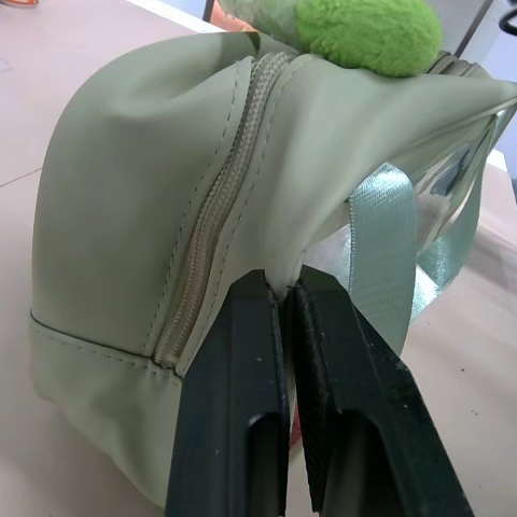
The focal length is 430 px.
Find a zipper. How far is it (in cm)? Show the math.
Location: (267, 69)
Opposite edges: (160, 363), (276, 53)
Apparent size = √((276 - 160)² + (363 - 53)²) = 331 px
Real size ≈ 9.1 cm
Distance from the camera = focal length × real size / apparent size = 430 × 9.1 / 331 = 11.8 cm
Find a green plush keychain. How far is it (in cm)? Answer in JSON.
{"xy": [389, 38], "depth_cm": 11.5}
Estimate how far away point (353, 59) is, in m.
0.116
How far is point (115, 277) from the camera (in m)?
0.118
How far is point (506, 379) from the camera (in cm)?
26.9
